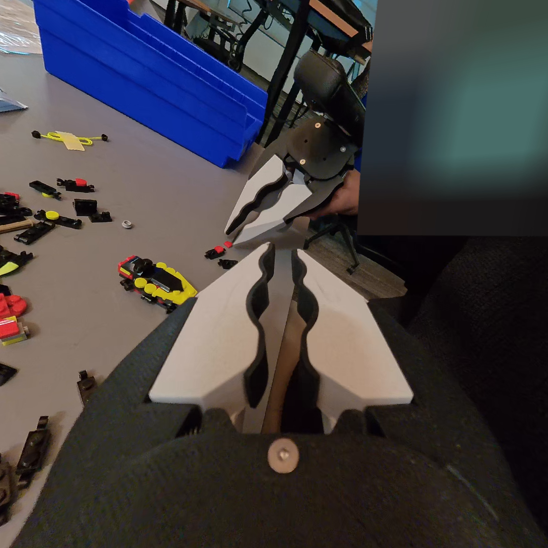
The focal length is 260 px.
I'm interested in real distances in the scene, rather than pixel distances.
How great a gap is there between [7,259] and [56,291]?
3.6 cm

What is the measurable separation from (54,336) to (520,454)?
0.894 ft

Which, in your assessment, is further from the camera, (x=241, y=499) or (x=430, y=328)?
(x=430, y=328)

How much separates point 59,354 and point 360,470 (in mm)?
185

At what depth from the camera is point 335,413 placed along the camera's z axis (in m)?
0.07

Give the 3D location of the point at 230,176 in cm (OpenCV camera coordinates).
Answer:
(-6.8, -16.0, 43.7)

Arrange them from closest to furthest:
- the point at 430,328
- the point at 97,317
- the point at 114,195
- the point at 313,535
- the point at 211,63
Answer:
the point at 313,535 < the point at 97,317 < the point at 430,328 < the point at 114,195 < the point at 211,63

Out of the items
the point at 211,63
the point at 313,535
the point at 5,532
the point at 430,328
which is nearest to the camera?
the point at 313,535

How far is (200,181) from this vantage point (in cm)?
38.0

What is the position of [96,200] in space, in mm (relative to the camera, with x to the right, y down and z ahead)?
(-158, -67, 247)

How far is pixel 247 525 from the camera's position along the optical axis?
0.04m

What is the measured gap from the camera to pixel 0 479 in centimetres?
11.9

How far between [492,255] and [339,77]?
0.609 ft

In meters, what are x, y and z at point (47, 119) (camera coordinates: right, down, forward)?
(-0.255, -0.176, 0.316)

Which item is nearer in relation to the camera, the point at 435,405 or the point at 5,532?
the point at 435,405

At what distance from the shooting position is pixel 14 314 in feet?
0.54

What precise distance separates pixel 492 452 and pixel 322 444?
0.04m

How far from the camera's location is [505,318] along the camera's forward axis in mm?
170

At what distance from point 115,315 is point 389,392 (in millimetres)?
193

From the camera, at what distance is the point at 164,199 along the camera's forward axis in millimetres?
314

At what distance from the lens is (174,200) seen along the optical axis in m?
0.32

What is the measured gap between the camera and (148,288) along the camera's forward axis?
19.9 cm

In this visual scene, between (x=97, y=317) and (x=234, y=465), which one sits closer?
(x=234, y=465)
